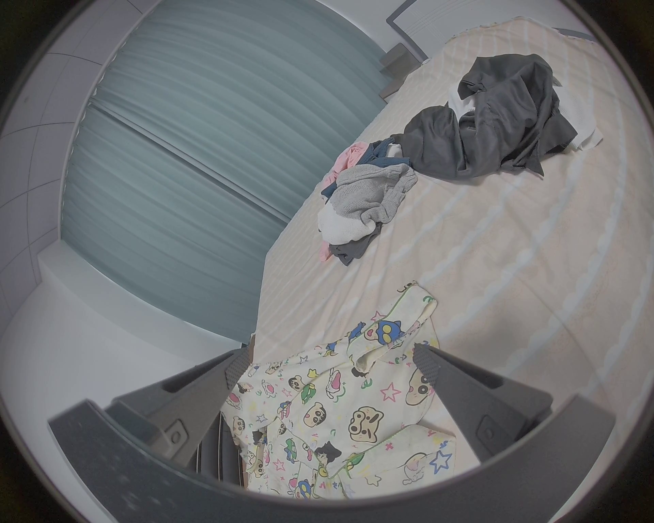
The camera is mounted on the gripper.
### Depth-wise, the spot at 284,102 or the spot at 418,213: which comes first?
(A) the spot at 418,213
(B) the spot at 284,102
A

### Depth-wise, the spot at 191,144 or the spot at 336,266: which comes first?
(A) the spot at 336,266
(B) the spot at 191,144
A

### Depth-wise, the spot at 305,191 or the spot at 317,363: which comes first?
(A) the spot at 317,363
(B) the spot at 305,191
A

### Depth to the spot at 221,134, please.
(A) 27.2 inches
(B) 55.3 inches
(C) 38.8 inches
C

### how far the spot at 317,363 from the spot at 221,134
(A) 118.7 inches
(B) 59.3 inches
(C) 237.3 inches
(D) 29.7 inches
B

